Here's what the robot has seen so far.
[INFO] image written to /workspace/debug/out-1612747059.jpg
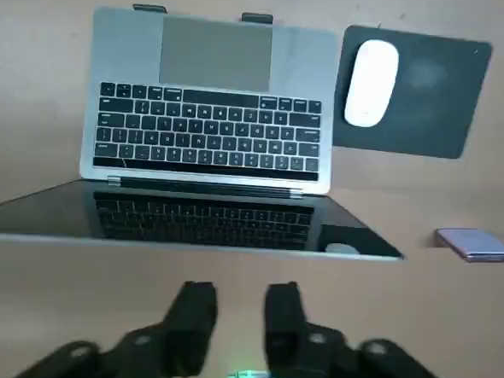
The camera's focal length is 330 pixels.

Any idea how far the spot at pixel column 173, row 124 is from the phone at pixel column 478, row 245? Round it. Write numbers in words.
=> eighteen inches
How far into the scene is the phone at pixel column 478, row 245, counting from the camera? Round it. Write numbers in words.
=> eighteen inches
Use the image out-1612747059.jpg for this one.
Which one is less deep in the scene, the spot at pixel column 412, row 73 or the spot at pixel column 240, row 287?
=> the spot at pixel column 412, row 73
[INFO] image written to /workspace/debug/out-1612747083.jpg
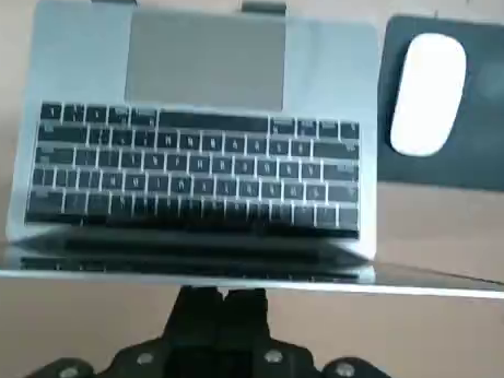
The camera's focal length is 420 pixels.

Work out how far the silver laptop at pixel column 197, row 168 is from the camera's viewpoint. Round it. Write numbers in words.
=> fourteen inches
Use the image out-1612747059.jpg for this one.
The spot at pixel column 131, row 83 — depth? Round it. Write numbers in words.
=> sixteen inches
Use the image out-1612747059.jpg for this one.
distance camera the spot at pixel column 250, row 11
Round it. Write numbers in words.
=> seventeen inches
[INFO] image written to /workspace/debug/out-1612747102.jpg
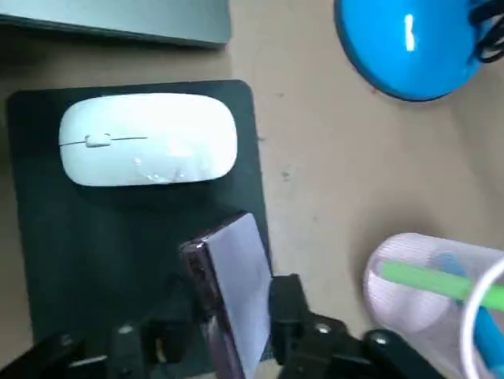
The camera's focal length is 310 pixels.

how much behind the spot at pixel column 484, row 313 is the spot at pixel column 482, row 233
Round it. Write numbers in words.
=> three inches
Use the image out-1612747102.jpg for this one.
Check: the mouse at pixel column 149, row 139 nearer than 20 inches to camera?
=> yes
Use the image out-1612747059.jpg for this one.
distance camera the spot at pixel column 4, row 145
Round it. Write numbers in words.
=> nineteen inches
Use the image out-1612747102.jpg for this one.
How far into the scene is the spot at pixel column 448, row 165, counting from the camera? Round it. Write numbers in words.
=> ten inches
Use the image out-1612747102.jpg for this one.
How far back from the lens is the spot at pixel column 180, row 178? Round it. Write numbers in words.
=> eight inches
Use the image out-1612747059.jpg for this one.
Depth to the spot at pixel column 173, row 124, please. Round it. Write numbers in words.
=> sixteen inches
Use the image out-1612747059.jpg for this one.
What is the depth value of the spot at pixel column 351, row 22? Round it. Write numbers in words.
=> seventeen inches
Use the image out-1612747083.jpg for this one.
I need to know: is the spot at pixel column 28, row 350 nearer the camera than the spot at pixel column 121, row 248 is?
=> no
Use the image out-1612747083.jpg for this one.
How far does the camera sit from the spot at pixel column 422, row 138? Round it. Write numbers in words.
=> sixteen inches
